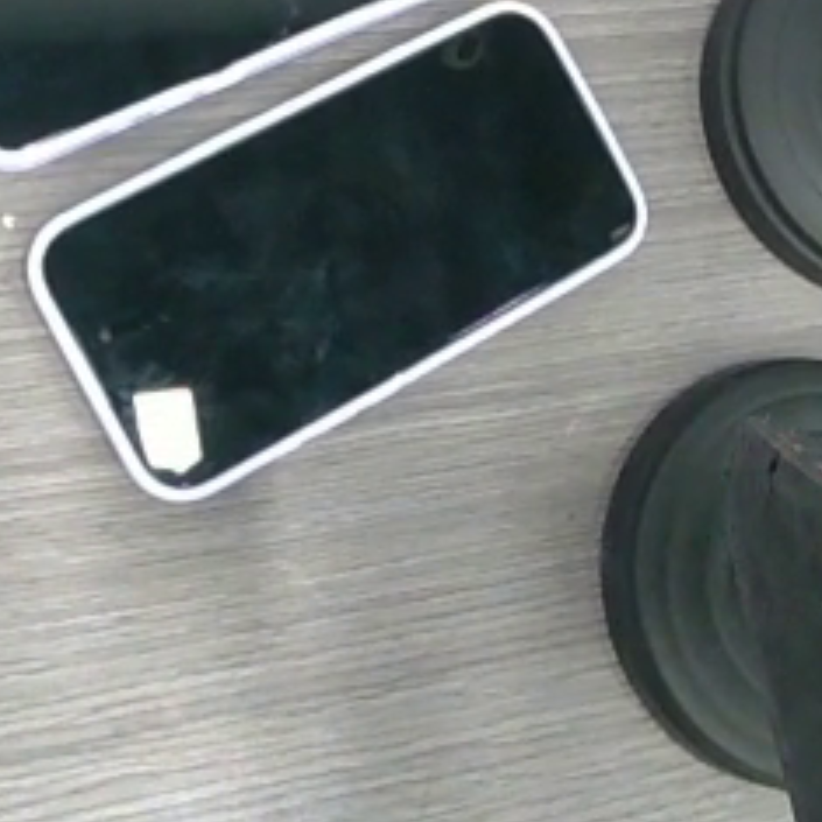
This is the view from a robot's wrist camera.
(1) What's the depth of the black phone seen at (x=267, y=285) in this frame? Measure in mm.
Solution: 334 mm
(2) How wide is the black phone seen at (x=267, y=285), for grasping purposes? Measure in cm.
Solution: 7.4 cm
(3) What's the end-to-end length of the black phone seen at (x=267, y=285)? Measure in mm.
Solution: 150 mm
